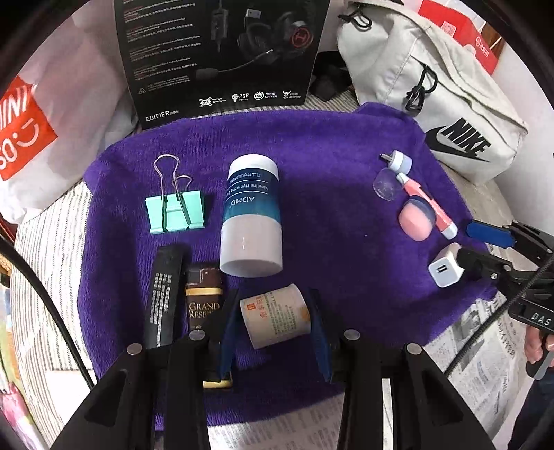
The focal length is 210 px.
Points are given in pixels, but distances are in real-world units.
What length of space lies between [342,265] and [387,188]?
0.101 metres

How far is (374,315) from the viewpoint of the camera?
133mm

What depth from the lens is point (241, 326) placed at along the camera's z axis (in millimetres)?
120

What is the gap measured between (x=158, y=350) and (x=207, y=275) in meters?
0.058

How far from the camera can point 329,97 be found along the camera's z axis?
0.842 feet

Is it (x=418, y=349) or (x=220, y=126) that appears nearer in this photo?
(x=418, y=349)

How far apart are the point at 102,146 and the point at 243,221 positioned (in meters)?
0.196

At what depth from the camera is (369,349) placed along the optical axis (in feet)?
0.220

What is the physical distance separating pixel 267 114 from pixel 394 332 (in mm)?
206

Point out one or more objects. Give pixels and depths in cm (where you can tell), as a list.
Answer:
- black flat bar [162,294]: 11.4 cm
- white USB charger [444,268]: 13.6 cm
- teal-and-white Vaseline bottle [250,214]: 11.5 cm
- orange label [304,313]: 10.3 cm
- green binder clip [175,211]: 13.6 cm
- black Edifier box [222,55]

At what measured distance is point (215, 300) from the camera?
0.118 metres

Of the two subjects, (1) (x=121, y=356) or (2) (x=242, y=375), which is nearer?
(1) (x=121, y=356)

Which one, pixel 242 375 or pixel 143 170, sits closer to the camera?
pixel 242 375

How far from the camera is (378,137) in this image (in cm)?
19.9

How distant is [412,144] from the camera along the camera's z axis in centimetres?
19.4

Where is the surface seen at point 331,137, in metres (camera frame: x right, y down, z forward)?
(0.058, -0.103, 0.191)

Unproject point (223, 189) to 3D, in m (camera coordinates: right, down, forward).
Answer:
(-0.040, -0.041, 0.162)

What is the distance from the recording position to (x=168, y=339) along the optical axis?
10.4 cm
